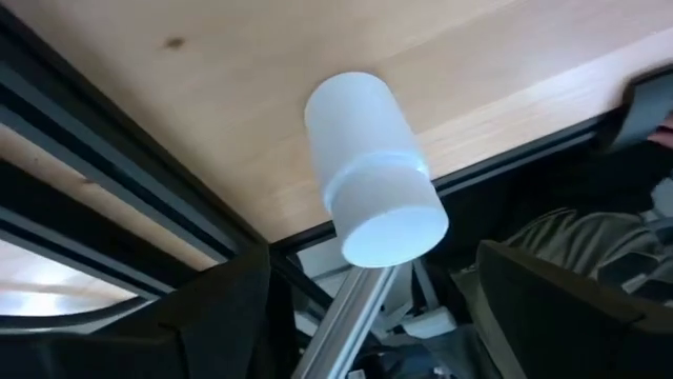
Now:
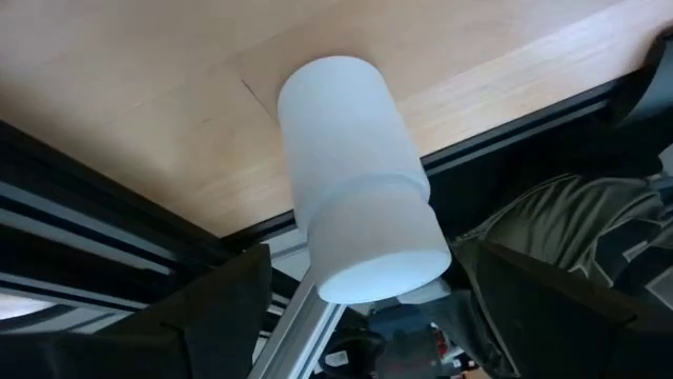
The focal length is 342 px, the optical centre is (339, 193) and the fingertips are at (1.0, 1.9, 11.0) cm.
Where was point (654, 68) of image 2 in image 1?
[628, 107]
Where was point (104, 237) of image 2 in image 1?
[196, 229]
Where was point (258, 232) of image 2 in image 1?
[299, 240]
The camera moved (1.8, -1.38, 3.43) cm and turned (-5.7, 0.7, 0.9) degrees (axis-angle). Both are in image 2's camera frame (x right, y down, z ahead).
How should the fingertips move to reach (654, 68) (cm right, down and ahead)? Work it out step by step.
Same point in image 1: (628, 107)
Lens distortion: small
With the camera's turn undone = (628, 107) rotated by (5.7, -0.7, -0.9) degrees = (628, 66)
Shift in x = 628 - 654 = -26 px
Pixels from centre = 628 - 339 = 289 px
Depth = (focal length * move right - pixels from centre * move ahead) / shift = (342 * 1.8 - 289 * 3.43) / (-26) = (615.6 - 991.27) / (-26) = -375.67 / (-26) = 14.4 cm
Right of the camera: about 13.5 cm
Down from the camera: about -5.3 cm
From the fingertips = (right, down, depth) - fingertips = (13.5, -5.3, 14.4) - (1.0, 1.9, 11.0) = (12.5, -7.2, 3.4) cm
If I closed now, would that point be between the fingertips? no
